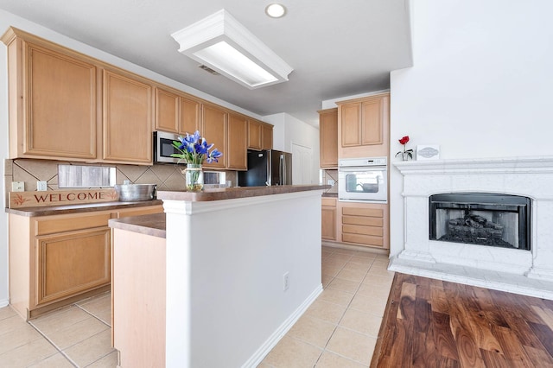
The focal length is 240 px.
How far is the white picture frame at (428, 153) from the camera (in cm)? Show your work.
Edge pixels: (416, 152), (440, 151)
Real size ≈ 30.9 cm
Apparent size = √((440 - 416)² + (152 - 151)²) = 24 px
Depth = focal length × real size / apparent size = 240 × 30.9 / 24 = 309.0 cm
